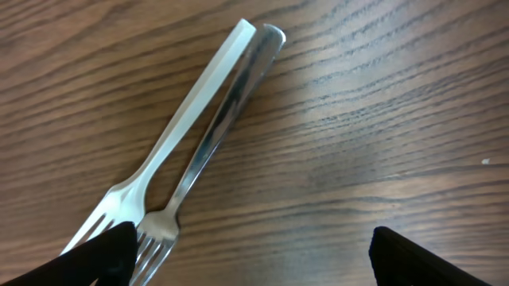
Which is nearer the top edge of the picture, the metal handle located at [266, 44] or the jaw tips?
the metal handle located at [266, 44]
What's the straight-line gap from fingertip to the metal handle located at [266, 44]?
around 9.1 cm
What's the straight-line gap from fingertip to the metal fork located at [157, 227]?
around 9.2 cm
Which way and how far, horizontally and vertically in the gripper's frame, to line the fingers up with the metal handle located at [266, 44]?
right by 0.6 cm and up by 6.0 cm
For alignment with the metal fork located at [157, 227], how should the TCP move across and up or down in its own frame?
left by 6.0 cm and down by 4.6 cm
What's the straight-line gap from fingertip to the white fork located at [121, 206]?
around 10.4 cm
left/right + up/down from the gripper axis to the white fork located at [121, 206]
left by 8.2 cm and down by 3.3 cm
